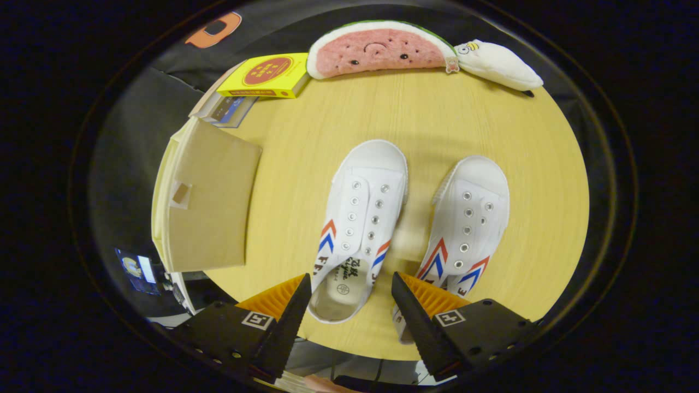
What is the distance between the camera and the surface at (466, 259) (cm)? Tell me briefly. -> The camera is separated from the surface at (466, 259) by 13.2 centimeters.
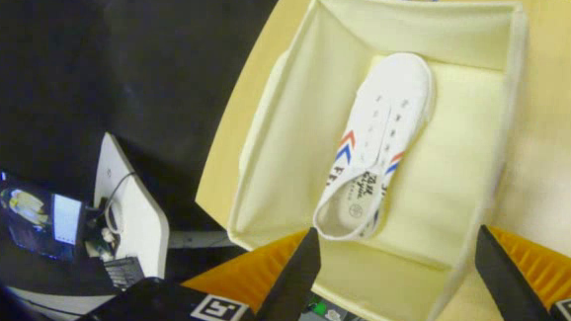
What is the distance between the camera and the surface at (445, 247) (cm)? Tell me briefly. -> The camera is separated from the surface at (445, 247) by 30.5 centimeters.
